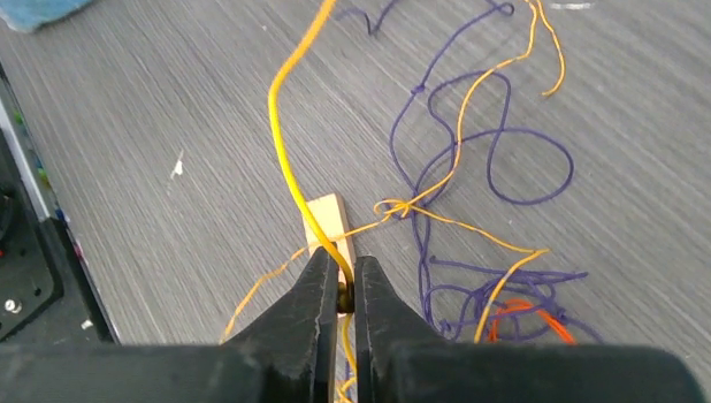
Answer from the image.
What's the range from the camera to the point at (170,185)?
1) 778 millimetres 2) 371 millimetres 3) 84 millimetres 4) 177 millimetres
2
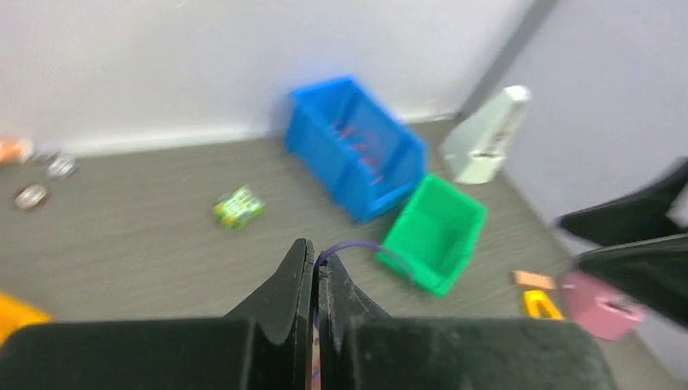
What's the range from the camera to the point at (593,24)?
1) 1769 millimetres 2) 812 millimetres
2
